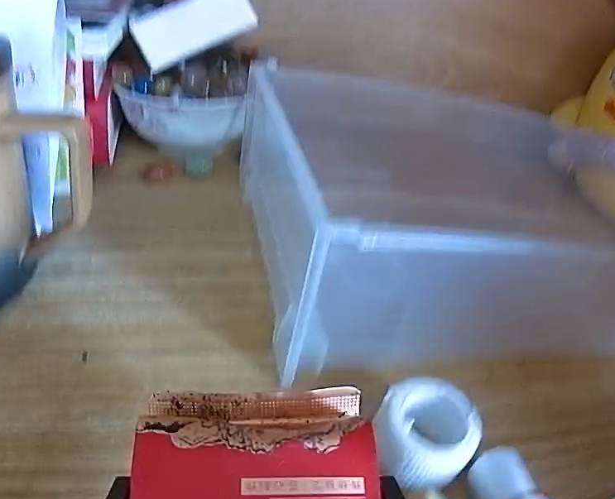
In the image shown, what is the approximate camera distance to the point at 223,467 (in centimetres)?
9.8

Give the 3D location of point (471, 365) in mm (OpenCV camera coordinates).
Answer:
(80, 53, 232)

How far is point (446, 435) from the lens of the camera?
0.580ft

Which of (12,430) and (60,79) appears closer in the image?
(12,430)

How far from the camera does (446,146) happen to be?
33.2cm

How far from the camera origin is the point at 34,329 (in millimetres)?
203

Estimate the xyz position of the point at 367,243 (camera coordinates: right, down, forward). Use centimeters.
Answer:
(1.9, -0.2, 16.3)

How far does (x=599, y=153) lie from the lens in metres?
0.348

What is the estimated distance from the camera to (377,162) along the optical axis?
332 millimetres

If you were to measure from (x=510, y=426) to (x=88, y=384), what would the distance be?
0.607 feet

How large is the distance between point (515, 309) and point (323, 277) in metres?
0.096

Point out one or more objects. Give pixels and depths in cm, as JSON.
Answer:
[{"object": "storage bin", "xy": [465, 256], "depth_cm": 17.8}]

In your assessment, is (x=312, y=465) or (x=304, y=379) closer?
(x=312, y=465)

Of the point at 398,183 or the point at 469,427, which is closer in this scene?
the point at 469,427

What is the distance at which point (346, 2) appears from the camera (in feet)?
1.217

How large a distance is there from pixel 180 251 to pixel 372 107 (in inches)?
5.75

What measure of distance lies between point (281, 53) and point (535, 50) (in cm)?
23.7

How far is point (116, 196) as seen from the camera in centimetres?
29.4
